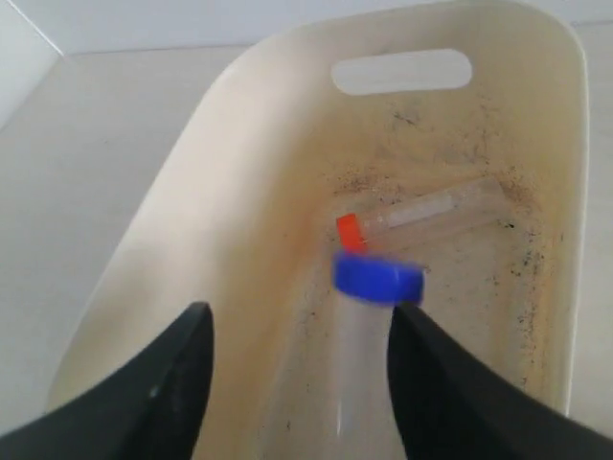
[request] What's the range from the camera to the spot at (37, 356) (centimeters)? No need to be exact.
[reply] 36
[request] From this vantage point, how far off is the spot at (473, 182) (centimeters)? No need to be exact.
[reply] 29
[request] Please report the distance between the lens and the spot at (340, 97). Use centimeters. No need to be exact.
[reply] 28
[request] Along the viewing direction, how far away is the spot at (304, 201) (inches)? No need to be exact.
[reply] 12
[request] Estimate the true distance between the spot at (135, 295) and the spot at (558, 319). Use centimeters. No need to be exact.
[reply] 21
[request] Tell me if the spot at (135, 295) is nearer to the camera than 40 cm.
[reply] yes
